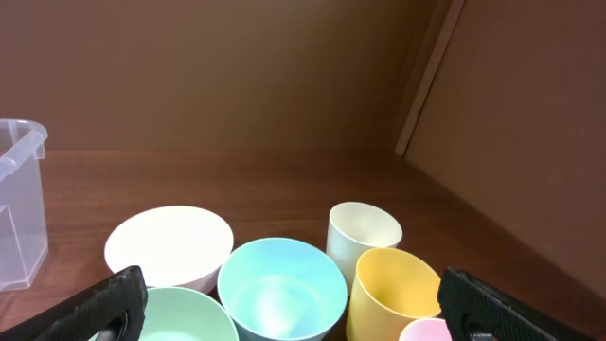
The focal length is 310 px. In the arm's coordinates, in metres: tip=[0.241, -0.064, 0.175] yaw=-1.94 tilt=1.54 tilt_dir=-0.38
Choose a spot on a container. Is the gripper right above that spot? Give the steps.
Container: at (24, 240)
Spot straight below the gripper: below the picture
Gap right in the picture: about -0.230 m
Gap up in the picture: about 0.147 m
Picture right, in the arm's axes = (cos(yaw), sin(yaw)) = (cos(-1.94), sin(-1.94)) = (-0.361, -0.933)
Picture up, in the arm's axes = (-sin(yaw), cos(yaw)) = (0.933, -0.361)
Move = gap right * picture right + gap up * picture up = -0.230 * (-0.361, -0.933) + 0.147 * (0.933, -0.361) = (0.220, 0.162) m
Target = tip + move = (0.241, -0.064) + (0.220, 0.162) = (0.461, 0.098) m
Distance to move = sqrt(0.220^2 + 0.162^2) = 0.273 m
Lined up (within 0.02 m)? 0.273 >= 0.02, so no
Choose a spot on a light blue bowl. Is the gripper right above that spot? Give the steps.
Light blue bowl: at (282, 289)
Spot straight below the gripper: below the picture
Gap right in the picture: about 0.010 m
Gap up in the picture: about 0.170 m
Picture right, in the arm's axes = (cos(yaw), sin(yaw)) = (cos(-1.94), sin(-1.94)) = (-0.361, -0.933)
Picture up, in the arm's axes = (-sin(yaw), cos(yaw)) = (0.933, -0.361)
Move = gap right * picture right + gap up * picture up = 0.010 * (-0.361, -0.933) + 0.170 * (0.933, -0.361) = (0.155, -0.071) m
Target = tip + move = (0.241, -0.064) + (0.155, -0.071) = (0.396, -0.135) m
Distance to move = sqrt(0.155^2 + (-0.071)^2) = 0.170 m
Lined up (within 0.02 m)? 0.170 >= 0.02, so no
